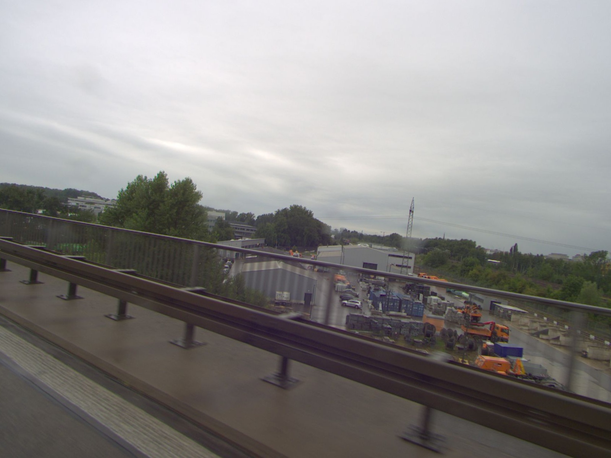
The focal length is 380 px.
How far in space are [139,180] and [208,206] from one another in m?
8.00

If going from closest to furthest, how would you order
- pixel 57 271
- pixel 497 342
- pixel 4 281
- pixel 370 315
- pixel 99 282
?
pixel 99 282
pixel 57 271
pixel 4 281
pixel 497 342
pixel 370 315

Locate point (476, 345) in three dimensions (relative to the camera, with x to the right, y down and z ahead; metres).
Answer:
(25.53, 16.81, 55.72)

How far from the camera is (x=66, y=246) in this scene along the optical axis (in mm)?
7649

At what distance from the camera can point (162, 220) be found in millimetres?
35650

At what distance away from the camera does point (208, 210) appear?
3663cm

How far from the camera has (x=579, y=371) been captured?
53650 millimetres

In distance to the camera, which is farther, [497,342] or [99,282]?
[497,342]

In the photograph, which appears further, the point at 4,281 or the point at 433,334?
the point at 433,334

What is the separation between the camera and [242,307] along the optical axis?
59.9 meters

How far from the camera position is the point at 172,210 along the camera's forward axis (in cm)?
3474

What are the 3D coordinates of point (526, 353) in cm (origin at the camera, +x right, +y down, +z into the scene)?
(3562, 1932, 6013)

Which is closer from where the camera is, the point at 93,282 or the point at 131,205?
the point at 93,282

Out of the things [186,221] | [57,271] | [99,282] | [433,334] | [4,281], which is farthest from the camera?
[433,334]

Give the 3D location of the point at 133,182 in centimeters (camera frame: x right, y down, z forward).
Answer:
(-1706, -445, 3766)

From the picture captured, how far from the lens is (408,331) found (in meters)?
61.6

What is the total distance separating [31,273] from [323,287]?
5.14 meters

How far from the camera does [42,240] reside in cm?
829

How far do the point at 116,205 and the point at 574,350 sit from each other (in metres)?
76.0

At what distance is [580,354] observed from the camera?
63.3 meters

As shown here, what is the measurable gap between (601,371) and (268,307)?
5076cm

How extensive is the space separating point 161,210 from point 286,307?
3648cm

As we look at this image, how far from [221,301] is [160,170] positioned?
13.7 m
